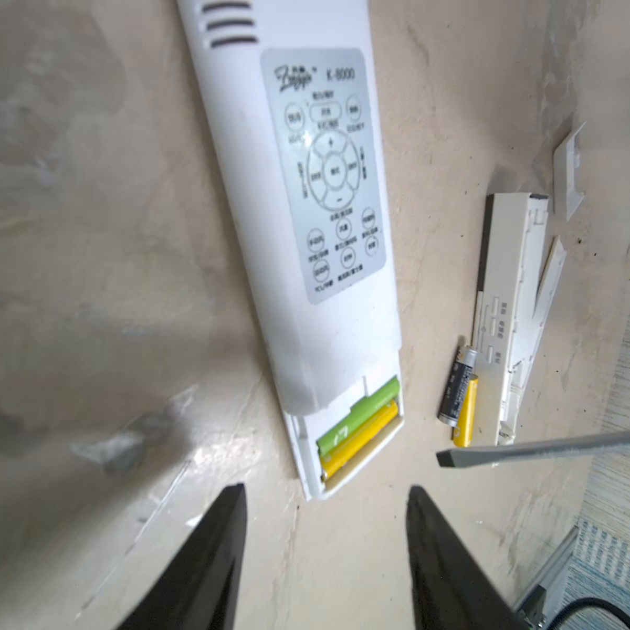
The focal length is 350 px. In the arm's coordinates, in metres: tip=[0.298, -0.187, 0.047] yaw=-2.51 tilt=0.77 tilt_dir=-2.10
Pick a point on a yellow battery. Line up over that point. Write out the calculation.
Yellow battery: at (348, 447)
Going straight down, the gripper lands at: (251, 450)
Error right in the picture ≈ 0.032 m
Error up in the picture ≈ -0.006 m
Picture right, in the arm's axes = (cos(yaw), sin(yaw)) = (cos(-2.51), sin(-2.51)) = (-0.807, -0.590)
Picture up, in the arm's axes = (-sin(yaw), cos(yaw)) = (0.590, -0.807)
Move = error right × picture right + error up × picture up = 0.032 × (-0.807, -0.590) + (-0.006) × (0.590, -0.807) = (-0.029, -0.014) m
Goal = tip + move = (0.298, -0.187) + (-0.029, -0.014) = (0.269, -0.201) m
Length of the move = √((-0.029)² + (-0.014)²) = 0.032 m
Lined up to begin with (within 0.02 m)? 0.032 ≥ 0.02, so no
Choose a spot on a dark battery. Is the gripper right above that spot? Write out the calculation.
Dark battery: at (460, 375)
Going straight down, the gripper lands at: (251, 450)
Error right in the picture ≈ 0.128 m
Error up in the picture ≈ -0.006 m, after correcting for the viewing angle (in raw pixels, the point is above the landing spot)
Picture right, in the arm's axes = (cos(yaw), sin(yaw)) = (cos(-2.51), sin(-2.51)) = (-0.807, -0.590)
Picture up, in the arm's axes = (-sin(yaw), cos(yaw)) = (0.590, -0.807)
Move = error right × picture right + error up × picture up = 0.128 × (-0.807, -0.590) + (-0.006) × (0.590, -0.807) = (-0.107, -0.071) m
Goal = tip + move = (0.298, -0.187) + (-0.107, -0.071) = (0.191, -0.258) m
Length of the move = √((-0.107)² + (-0.071)²) = 0.128 m
Lined up (within 0.02 m)? 0.128 ≥ 0.02, so no
